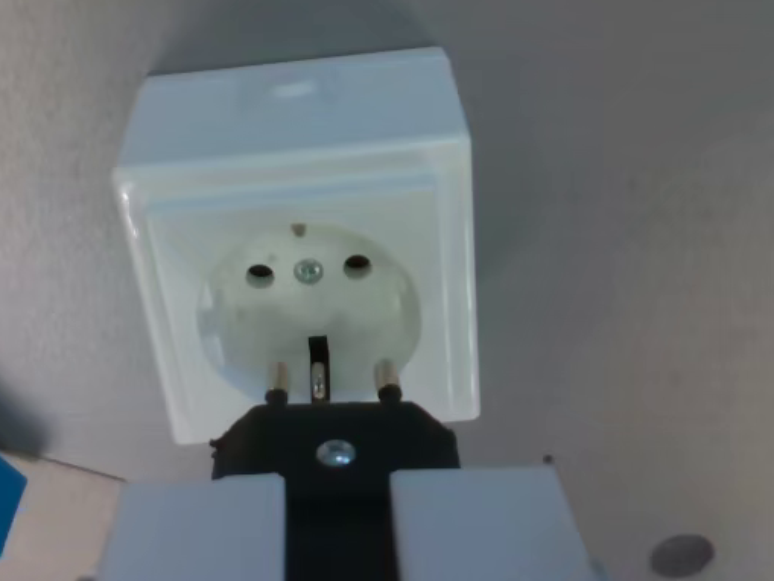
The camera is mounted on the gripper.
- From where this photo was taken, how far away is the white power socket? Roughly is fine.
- ~156 millimeters
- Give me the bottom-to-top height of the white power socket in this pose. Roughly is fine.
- ~49 millimeters
